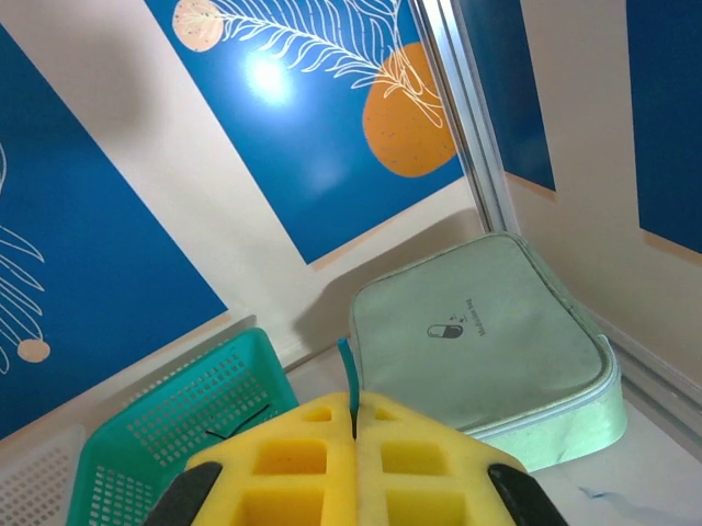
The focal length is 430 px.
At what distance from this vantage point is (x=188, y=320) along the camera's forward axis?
58.1 cm

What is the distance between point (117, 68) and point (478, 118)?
0.409 m

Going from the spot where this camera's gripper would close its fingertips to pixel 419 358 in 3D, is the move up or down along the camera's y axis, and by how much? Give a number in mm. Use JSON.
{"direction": "down", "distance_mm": 63}

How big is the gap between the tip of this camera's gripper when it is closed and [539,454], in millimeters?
343

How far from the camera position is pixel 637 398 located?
0.401 m

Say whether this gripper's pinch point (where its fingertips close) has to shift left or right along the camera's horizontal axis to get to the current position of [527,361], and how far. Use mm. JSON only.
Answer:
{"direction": "right", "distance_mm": 155}

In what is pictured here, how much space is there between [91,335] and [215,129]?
31.2cm

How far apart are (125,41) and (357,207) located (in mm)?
315

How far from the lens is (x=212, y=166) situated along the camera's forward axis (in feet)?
1.648

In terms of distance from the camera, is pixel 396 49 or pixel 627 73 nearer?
pixel 627 73

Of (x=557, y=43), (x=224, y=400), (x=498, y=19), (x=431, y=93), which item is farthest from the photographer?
(x=224, y=400)

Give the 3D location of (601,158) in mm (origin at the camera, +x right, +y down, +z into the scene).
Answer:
(229, -95, 387)

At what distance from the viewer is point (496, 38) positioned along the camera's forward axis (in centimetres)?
43.8

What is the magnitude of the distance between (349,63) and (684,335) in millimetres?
446

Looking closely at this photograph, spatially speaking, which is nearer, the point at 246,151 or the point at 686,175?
the point at 686,175

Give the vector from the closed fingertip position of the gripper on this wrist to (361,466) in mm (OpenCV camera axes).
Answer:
(1, -3, -30)

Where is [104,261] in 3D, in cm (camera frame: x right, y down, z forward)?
(-29.4, -0.2, 51.5)

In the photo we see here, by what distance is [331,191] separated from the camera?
0.557m

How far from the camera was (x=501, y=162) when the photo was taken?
0.560 metres

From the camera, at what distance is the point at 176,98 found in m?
0.461

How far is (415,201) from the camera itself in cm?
59.7

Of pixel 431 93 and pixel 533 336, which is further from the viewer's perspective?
pixel 431 93

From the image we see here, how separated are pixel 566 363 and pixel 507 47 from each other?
309mm

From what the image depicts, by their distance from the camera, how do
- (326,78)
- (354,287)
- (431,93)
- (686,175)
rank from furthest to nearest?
(354,287), (431,93), (326,78), (686,175)

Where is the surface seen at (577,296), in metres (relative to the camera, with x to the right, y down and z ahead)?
(0.297, 0.043, 0.556)

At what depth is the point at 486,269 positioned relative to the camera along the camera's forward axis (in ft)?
1.605

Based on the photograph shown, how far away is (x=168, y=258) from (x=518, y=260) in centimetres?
41.8
